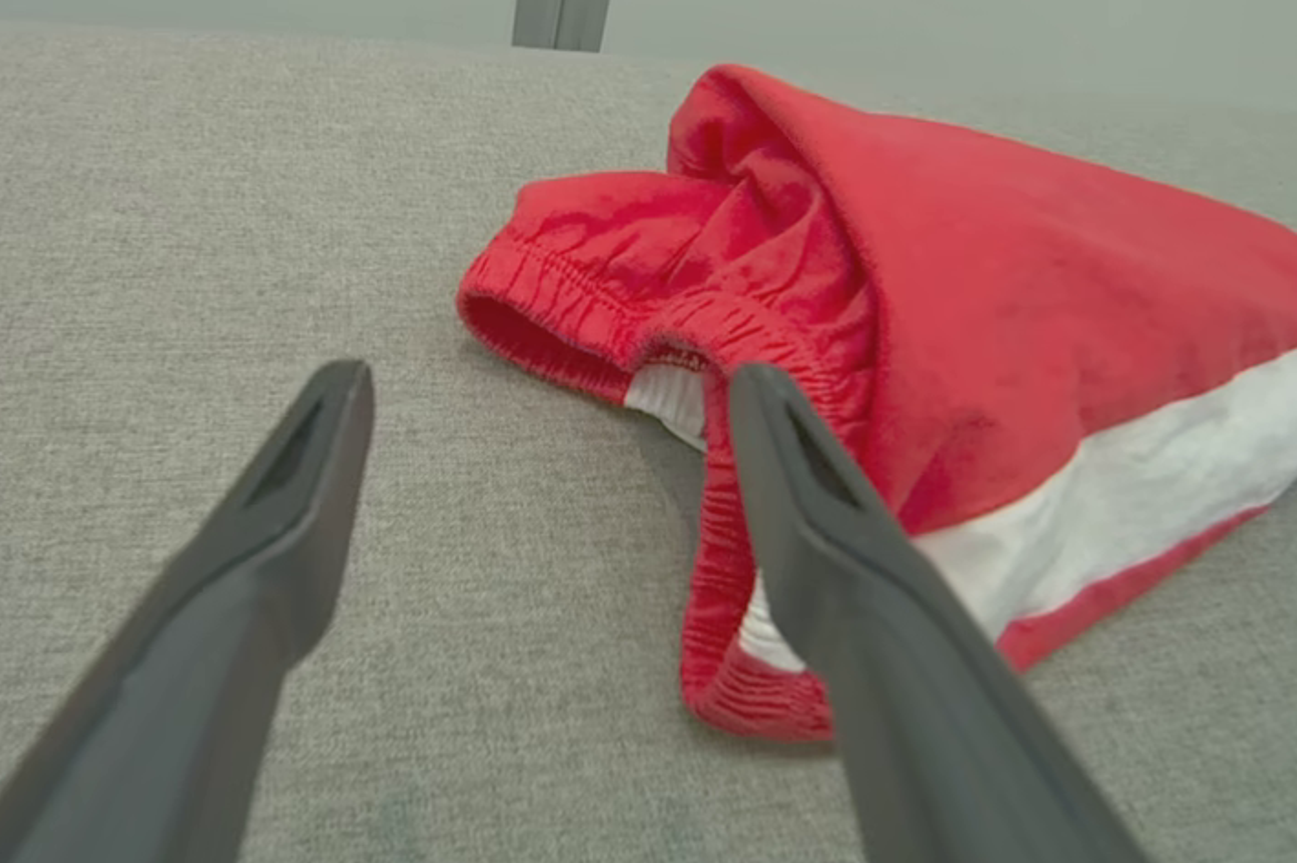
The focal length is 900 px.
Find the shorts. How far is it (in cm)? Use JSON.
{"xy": [1003, 298], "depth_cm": 17.8}
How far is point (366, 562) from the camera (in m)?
0.18
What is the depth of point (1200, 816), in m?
0.17
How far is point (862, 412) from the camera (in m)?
0.17
